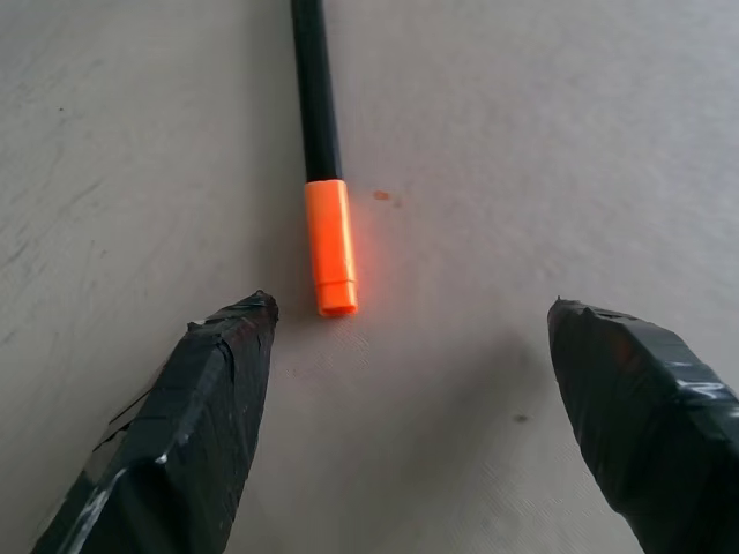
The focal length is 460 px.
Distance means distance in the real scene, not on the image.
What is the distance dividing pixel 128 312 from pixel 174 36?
0.289 feet

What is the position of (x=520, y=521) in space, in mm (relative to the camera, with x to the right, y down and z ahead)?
(32, 50, 91)

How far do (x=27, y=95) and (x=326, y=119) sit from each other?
93 mm

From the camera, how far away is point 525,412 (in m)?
0.100

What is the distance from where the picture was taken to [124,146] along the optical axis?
129 millimetres

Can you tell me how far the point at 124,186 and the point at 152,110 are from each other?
0.025 metres

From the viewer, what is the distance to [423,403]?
0.101 m

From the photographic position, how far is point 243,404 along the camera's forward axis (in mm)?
76

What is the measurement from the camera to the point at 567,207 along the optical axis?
11.9 centimetres

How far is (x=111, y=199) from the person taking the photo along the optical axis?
0.404ft

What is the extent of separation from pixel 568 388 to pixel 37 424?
0.115 metres

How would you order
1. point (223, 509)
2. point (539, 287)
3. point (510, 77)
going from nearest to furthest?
point (223, 509)
point (539, 287)
point (510, 77)

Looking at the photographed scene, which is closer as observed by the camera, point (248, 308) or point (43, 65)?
point (248, 308)

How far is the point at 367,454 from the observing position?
97 mm

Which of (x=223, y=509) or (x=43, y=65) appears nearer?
(x=223, y=509)

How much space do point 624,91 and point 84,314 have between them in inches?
6.30

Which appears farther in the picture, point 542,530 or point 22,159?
point 22,159

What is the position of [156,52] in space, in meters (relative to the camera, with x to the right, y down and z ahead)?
(-0.064, -0.069, 0.139)

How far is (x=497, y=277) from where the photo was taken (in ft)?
0.369

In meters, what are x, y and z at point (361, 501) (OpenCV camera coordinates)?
(0.000, 0.046, 0.093)

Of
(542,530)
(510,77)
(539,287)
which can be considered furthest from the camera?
(510,77)

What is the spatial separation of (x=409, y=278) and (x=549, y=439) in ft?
0.155

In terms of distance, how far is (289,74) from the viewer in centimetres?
13.3
